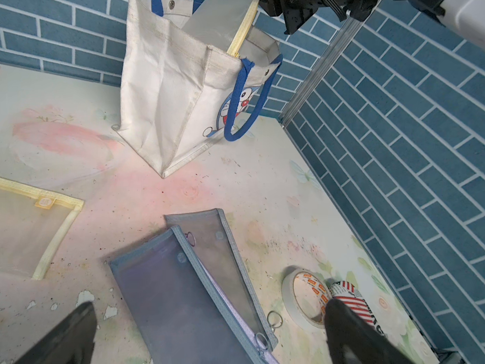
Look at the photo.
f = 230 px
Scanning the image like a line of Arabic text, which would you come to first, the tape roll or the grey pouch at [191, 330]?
the tape roll

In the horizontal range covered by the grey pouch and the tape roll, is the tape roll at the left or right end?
right

